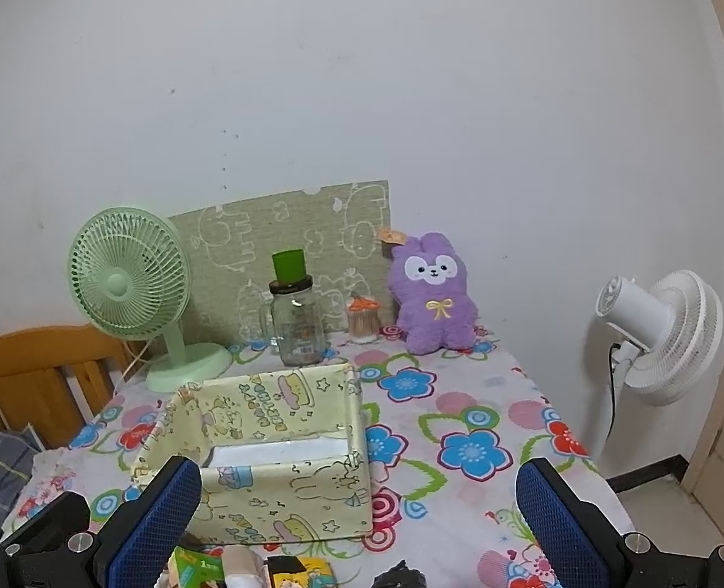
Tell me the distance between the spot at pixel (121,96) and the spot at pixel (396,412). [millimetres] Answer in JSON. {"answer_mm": 793}
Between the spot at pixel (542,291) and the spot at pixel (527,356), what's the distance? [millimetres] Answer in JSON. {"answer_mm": 149}
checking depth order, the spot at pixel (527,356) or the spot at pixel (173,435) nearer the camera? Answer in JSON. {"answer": "spot at pixel (173,435)"}
